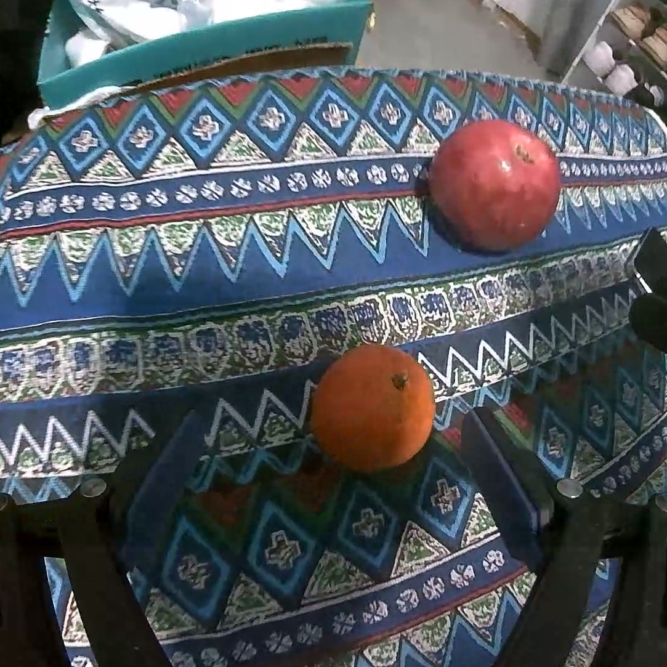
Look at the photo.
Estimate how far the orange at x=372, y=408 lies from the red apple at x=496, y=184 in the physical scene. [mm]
~110 millimeters.
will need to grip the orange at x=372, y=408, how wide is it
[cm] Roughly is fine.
~4 centimeters.
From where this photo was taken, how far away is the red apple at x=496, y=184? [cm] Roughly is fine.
~15 centimeters.
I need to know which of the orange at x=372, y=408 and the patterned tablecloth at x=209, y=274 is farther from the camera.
The patterned tablecloth.
